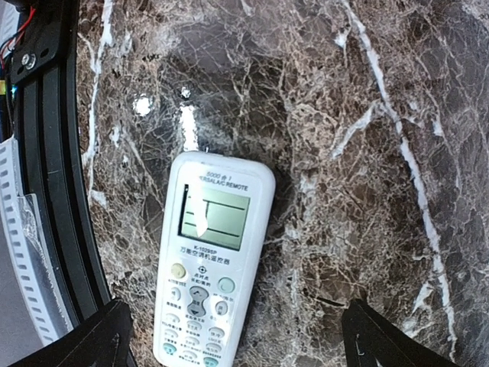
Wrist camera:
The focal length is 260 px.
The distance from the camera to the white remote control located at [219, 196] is 116 mm.
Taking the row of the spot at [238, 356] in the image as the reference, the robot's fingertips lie above it.
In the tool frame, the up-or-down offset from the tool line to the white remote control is 32 mm up.
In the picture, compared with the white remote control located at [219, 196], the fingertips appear lower.
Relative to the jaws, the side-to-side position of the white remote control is 8 mm to the left.
